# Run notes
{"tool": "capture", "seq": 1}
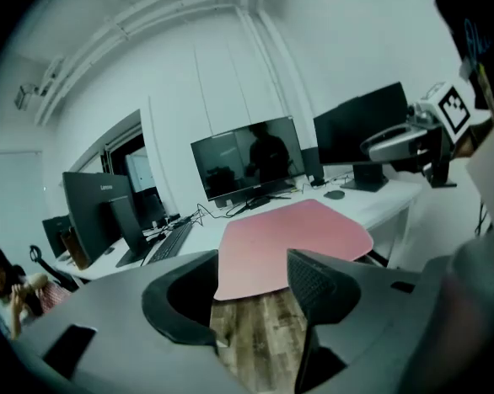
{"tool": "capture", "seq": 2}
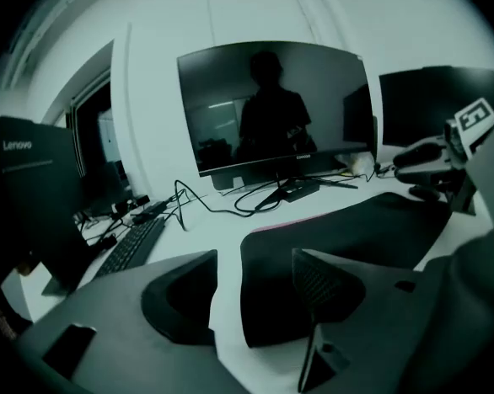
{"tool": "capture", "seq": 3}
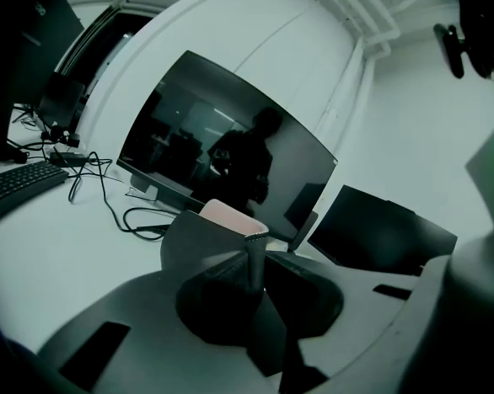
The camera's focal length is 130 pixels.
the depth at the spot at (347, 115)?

24.6 inches.

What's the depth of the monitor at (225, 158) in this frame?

Depth: 12.6 inches.

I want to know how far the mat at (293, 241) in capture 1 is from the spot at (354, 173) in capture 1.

Roughly 23.4 inches.

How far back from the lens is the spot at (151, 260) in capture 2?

About 8.6 inches.

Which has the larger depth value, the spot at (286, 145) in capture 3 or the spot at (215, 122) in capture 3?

The spot at (286, 145) in capture 3.

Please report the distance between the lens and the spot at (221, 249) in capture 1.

The depth is 16.5 inches.

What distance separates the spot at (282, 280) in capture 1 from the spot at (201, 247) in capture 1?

~13.4 inches

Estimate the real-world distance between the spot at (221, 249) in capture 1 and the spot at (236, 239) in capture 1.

That's roughly 2.7 inches.

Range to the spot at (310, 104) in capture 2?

About 11.1 inches from the camera.

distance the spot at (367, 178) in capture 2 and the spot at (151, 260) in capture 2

27.5 inches or so.

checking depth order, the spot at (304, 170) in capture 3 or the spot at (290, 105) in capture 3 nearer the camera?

The spot at (304, 170) in capture 3 is nearer the lens.

